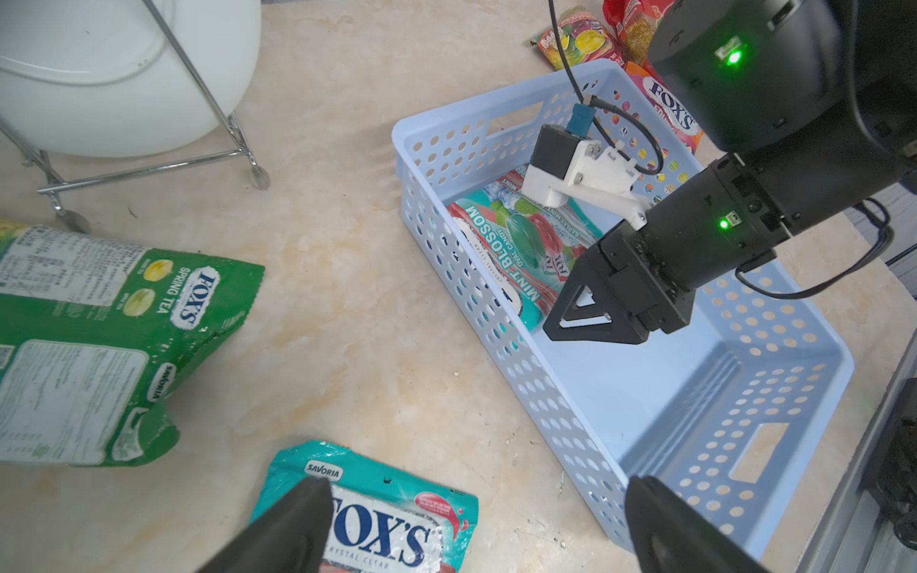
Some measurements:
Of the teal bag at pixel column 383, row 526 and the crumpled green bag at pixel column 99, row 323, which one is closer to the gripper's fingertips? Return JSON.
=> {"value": "teal bag"}
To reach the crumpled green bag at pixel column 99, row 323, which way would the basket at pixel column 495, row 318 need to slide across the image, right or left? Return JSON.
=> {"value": "left"}
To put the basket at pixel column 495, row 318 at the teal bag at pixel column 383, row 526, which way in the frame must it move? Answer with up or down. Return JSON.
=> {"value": "down"}
